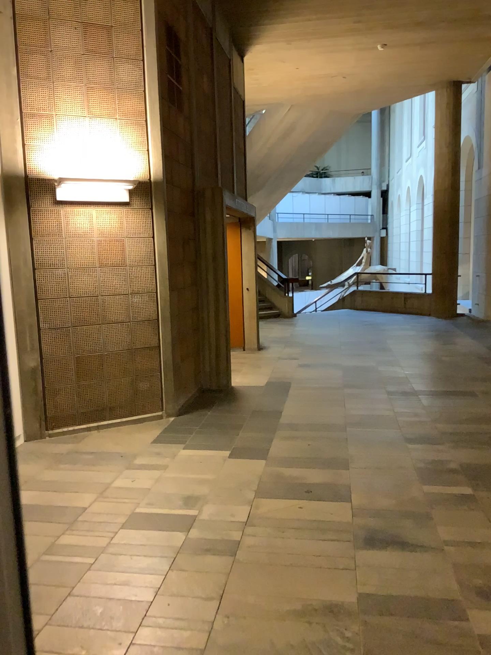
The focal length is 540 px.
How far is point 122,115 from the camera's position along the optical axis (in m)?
4.74

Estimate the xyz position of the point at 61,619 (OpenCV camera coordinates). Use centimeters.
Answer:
(-79, 129, 234)

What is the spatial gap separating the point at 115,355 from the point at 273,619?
3.05 metres

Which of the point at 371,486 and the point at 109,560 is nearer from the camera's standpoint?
the point at 109,560

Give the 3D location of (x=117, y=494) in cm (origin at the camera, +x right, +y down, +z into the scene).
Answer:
(-83, 113, 356)

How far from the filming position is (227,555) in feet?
9.15

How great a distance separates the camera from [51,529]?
3.13m

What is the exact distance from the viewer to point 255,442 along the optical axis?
441cm

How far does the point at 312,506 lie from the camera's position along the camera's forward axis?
328 centimetres

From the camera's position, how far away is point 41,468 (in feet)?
13.3

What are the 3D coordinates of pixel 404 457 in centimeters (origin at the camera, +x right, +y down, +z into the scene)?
(116, 100, 396)

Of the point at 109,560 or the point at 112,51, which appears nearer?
the point at 109,560

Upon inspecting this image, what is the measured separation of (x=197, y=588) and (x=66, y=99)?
12.6 feet

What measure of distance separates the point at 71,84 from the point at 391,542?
4.16 m

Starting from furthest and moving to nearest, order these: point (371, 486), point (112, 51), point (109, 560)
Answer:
point (112, 51) → point (371, 486) → point (109, 560)

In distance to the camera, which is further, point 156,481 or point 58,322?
point 58,322

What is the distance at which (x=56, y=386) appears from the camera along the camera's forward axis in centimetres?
472

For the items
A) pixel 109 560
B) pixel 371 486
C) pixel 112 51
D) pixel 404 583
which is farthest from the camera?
pixel 112 51

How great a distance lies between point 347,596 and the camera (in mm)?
2432

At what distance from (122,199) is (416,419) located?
10.5 feet

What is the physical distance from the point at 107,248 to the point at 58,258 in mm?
423

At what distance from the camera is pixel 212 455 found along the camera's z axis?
4.16 m

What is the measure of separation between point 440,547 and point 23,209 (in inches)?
151
